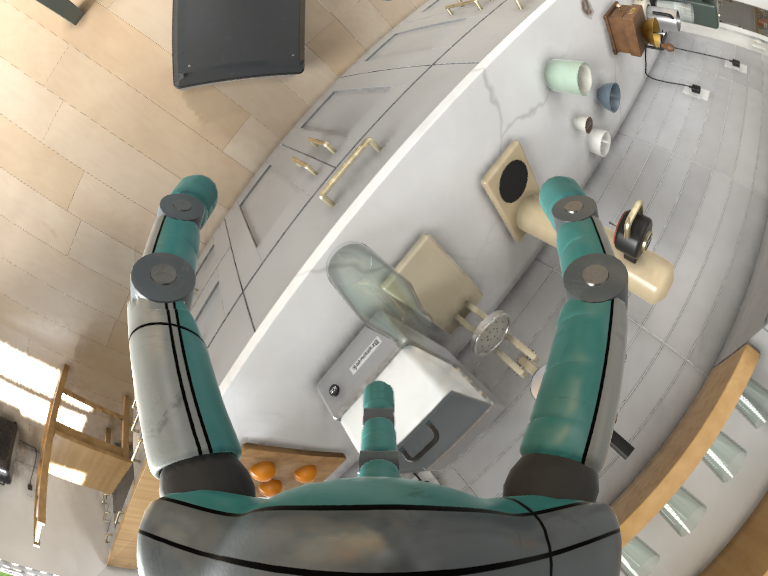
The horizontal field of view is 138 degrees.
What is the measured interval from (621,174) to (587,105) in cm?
26.2

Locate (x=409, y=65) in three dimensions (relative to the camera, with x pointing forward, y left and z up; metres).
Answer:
(0.752, -0.072, 0.631)

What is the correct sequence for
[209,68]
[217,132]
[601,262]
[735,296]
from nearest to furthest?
[601,262] < [735,296] < [209,68] < [217,132]

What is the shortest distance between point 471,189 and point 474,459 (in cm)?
68.4

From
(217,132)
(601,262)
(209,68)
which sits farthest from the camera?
(217,132)

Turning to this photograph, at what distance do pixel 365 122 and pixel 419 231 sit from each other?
34.4cm

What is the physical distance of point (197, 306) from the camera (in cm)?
94.3

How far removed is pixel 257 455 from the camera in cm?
67.4

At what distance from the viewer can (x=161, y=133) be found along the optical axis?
3.071 feet

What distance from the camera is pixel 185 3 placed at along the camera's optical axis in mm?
569

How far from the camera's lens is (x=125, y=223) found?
1014mm

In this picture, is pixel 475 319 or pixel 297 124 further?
pixel 297 124

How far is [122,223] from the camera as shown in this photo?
3.301ft

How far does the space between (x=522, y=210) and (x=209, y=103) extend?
1188mm

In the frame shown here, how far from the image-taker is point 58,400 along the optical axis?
0.877m

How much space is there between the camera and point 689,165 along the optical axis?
24.83 inches

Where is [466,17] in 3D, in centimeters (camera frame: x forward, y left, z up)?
(71.7, -25.6, 83.9)

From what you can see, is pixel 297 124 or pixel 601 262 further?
pixel 297 124

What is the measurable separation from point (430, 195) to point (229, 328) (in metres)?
0.549

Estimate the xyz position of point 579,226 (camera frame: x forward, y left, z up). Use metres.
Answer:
(0.081, -0.058, 0.018)

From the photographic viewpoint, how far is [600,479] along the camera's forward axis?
0.534 meters

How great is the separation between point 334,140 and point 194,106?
0.703 metres

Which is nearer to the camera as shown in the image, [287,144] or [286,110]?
[287,144]
